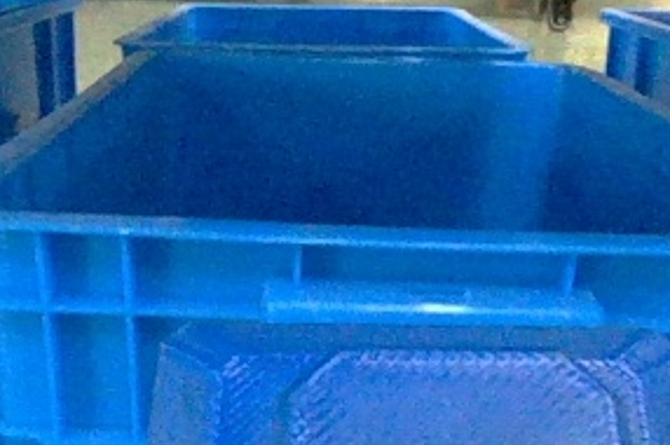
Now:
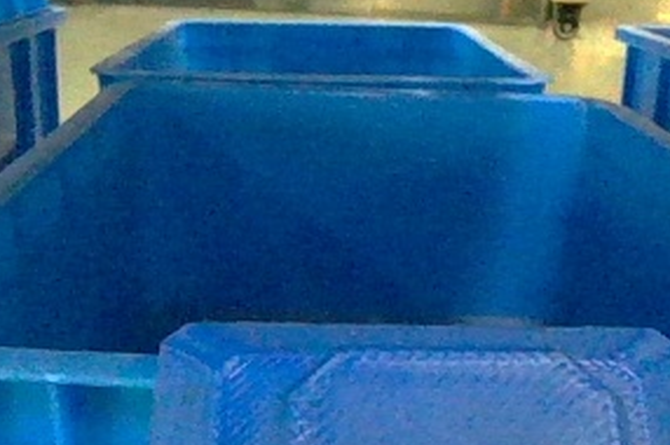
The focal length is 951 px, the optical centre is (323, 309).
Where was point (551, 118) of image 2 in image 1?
[532, 80]
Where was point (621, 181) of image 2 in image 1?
[592, 134]
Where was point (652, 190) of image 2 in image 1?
[617, 139]
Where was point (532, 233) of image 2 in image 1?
[516, 187]
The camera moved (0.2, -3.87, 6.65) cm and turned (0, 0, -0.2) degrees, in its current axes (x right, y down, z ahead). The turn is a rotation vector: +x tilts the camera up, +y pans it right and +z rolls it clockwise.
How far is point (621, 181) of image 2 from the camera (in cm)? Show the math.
Match in image 1: (592, 134)
Lens distortion: small
Without the rotation = (592, 134) rotated by (0, 0, 0.2) degrees = (593, 135)
Disparity in y = 135 − 181 = -46 px
Pixels from centre = 135 − 309 = -174 px
Depth = (focal length × move down − pixels from centre × move ahead) ÷ disparity = (951 × (-3.87) − (-174) × 6.65) ÷ (-46) = (-3680.37 − (-1157.1)) ÷ (-46) = -2523.27 ÷ (-46) = 54.9 cm
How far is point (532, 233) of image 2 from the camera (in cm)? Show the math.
Match in image 1: (516, 187)
Lens distortion: small
Without the rotation = (516, 187) rotated by (0, 0, 0.2) degrees = (516, 188)
Disparity in y = 188 − 233 = -45 px
Pixels from centre = 188 − 309 = -121 px
Depth = (focal length × move down − pixels from centre × move ahead) ÷ disparity = (951 × (-3.87) − (-121) × 6.65) ÷ (-45) = (-3680.37 − (-804.65)) ÷ (-45) = -2875.72 ÷ (-45) = 63.9 cm
